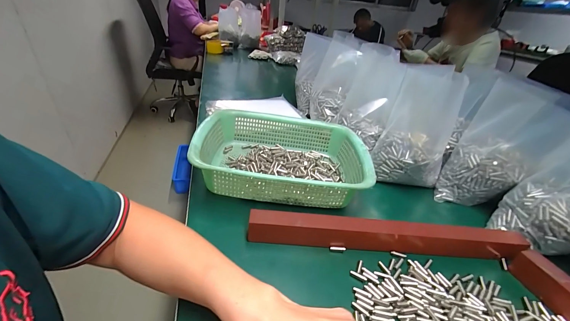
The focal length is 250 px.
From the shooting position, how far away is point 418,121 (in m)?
0.515

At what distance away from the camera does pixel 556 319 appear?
0.301 meters

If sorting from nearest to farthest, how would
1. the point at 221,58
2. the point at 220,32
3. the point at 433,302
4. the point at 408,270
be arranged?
the point at 433,302 → the point at 408,270 → the point at 221,58 → the point at 220,32

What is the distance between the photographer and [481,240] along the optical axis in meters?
0.363

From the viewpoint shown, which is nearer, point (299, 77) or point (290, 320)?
point (290, 320)

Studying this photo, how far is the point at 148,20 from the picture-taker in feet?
5.975

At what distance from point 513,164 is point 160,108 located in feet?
8.687

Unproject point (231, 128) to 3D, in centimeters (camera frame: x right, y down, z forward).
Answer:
(-11.4, -6.8, 54.2)

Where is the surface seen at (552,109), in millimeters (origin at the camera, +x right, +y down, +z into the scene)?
(381, -73, 363)

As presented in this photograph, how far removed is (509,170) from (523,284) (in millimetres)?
190

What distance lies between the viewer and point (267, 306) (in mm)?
213

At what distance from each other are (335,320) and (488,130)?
1.431 feet

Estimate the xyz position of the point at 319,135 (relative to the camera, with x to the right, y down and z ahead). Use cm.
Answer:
(7.6, -5.5, 55.8)

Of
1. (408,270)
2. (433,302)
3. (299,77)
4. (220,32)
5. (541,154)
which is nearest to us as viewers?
(433,302)

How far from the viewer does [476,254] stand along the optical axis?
14.73 inches

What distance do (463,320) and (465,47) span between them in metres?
1.271

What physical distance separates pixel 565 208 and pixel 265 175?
0.424 meters

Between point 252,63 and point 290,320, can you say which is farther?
point 252,63

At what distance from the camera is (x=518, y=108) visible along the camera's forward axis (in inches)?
15.70

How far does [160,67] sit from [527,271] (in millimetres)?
2367

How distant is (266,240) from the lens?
352mm

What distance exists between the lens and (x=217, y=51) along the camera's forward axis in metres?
1.379

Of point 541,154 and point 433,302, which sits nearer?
point 433,302
